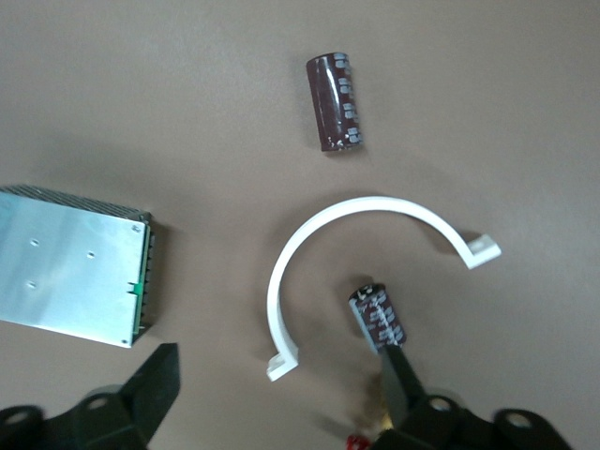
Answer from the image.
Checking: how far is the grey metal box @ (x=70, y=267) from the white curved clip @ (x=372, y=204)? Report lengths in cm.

22.3 centimeters

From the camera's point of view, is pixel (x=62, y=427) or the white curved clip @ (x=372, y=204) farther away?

the white curved clip @ (x=372, y=204)

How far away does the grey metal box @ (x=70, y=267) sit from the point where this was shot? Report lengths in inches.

10.3 inches

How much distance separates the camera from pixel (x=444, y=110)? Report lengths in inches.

10.4 inches

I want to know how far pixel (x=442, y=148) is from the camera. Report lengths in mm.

268 millimeters

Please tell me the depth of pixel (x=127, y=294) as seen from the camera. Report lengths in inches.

10.3 inches

